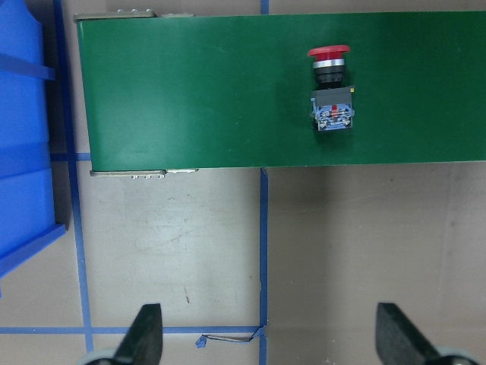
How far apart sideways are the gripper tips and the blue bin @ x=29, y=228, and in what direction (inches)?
Left 10.0 inches.
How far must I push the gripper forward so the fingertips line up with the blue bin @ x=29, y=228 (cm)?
Approximately 22.7 centimetres.
